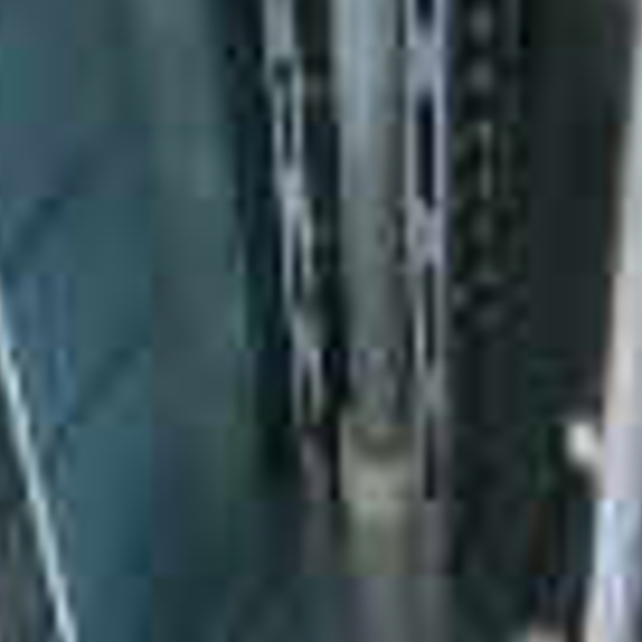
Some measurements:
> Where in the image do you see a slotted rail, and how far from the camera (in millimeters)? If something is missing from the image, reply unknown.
<420, 155>, 186 mm
